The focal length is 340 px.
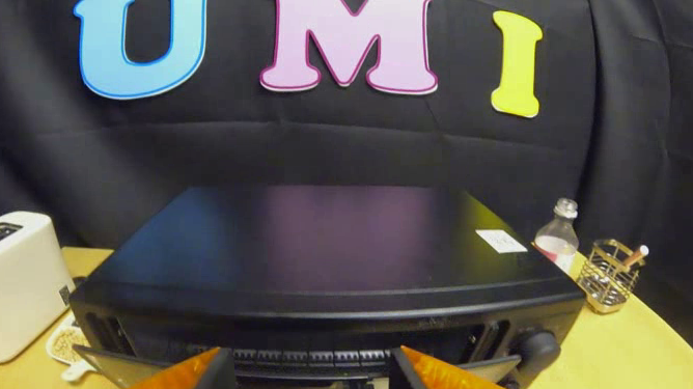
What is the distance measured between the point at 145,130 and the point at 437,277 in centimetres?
59.4

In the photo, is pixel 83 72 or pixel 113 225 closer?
pixel 83 72

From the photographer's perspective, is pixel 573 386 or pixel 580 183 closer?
pixel 573 386

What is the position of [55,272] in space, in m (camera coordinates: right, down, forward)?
(-0.363, 0.105, 0.300)

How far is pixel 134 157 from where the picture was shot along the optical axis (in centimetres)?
55.5

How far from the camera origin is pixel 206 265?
0.179 metres

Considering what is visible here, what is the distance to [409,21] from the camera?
0.606m

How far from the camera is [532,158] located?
775 millimetres

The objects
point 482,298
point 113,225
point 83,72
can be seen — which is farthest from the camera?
point 113,225

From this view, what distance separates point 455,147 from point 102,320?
2.336 ft

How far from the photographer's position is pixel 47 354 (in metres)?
0.235

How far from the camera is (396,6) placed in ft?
1.939

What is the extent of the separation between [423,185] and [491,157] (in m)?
0.190

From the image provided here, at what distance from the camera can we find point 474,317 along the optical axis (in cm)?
15.4

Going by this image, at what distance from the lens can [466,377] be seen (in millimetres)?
106

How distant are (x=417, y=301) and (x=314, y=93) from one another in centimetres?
53.9

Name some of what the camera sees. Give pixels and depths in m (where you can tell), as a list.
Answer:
- small plate (64, 344): 0.248 m
- wire cup (610, 275)
- toaster oven (327, 275): 0.178 m
- bottle (558, 233): 0.369 m
- oven door (301, 379)
- white toaster (0, 280)

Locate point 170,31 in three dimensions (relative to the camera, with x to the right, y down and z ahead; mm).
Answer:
(-315, -361, 506)
